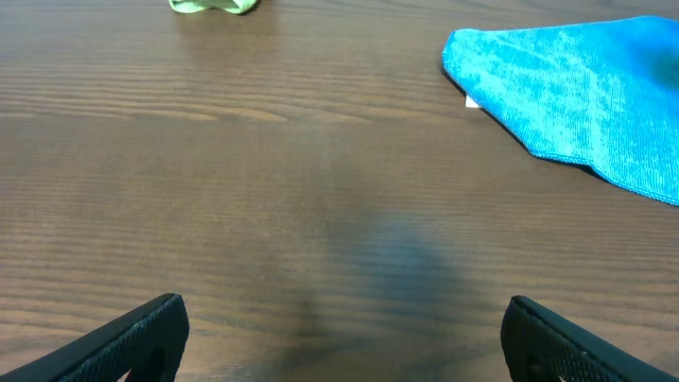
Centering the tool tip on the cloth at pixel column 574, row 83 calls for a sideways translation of 9.0 in right.
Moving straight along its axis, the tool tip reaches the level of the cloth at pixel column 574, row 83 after 10.9 in.
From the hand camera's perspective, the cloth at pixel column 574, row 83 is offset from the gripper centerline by 0.8 in up.
